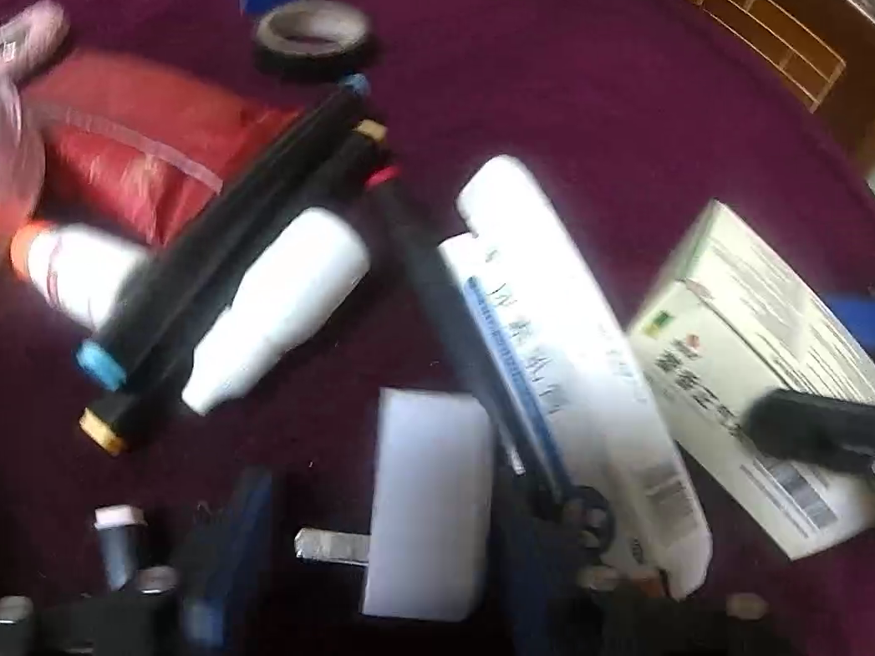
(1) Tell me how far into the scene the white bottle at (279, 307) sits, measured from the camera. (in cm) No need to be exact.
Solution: It's 14 cm away.
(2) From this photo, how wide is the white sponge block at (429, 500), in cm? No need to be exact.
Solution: It measures about 2 cm.
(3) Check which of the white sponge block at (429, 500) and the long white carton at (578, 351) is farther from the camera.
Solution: My answer is the long white carton.
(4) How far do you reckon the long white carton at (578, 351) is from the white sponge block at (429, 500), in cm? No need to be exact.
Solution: Somewhere around 6 cm.
